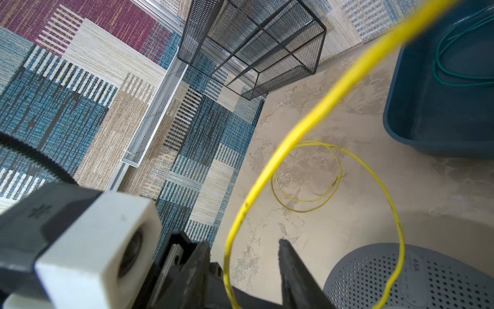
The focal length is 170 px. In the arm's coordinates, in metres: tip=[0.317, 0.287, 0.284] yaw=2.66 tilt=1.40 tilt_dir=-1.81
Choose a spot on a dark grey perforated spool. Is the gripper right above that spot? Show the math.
Dark grey perforated spool: pixel (438, 282)
Where the gripper would land: (242, 251)
Offset right in the image ~ 0.034 m
Offset up in the image ~ 0.004 m
Image right, in the arm's axes = (cos(yaw), sin(yaw)) = (cos(2.66), sin(2.66)) = (-0.886, 0.463)
Image up, in the arm's axes = (-sin(yaw), cos(yaw)) = (-0.463, -0.886)
Move = offset right * image right + offset up * image up = 0.034 * (-0.886, 0.463) + 0.004 * (-0.463, -0.886) = (-0.032, 0.012) m
Target = tip + move = (0.317, 0.287) + (-0.032, 0.012) = (0.285, 0.299) m
Distance to move = sqrt((-0.032)**2 + 0.012**2) = 0.034 m
Lined up (within 0.02 m)? 0.034 >= 0.02, so no
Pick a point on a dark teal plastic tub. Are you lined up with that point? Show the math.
Dark teal plastic tub: pixel (438, 118)
Where the gripper would land: (242, 251)
Offset right in the image ~ 0.140 m
Offset up in the image ~ 0.183 m
Image right, in the arm's axes = (cos(yaw), sin(yaw)) = (cos(2.66), sin(2.66)) = (-0.886, 0.463)
Image up, in the arm's axes = (-sin(yaw), cos(yaw)) = (-0.463, -0.886)
Move = offset right * image right + offset up * image up = 0.140 * (-0.886, 0.463) + 0.183 * (-0.463, -0.886) = (-0.209, -0.097) m
Target = tip + move = (0.317, 0.287) + (-0.209, -0.097) = (0.108, 0.190) m
Distance to move = sqrt((-0.209)**2 + (-0.097)**2) = 0.230 m
Lined up (within 0.02 m)? 0.230 >= 0.02, so no
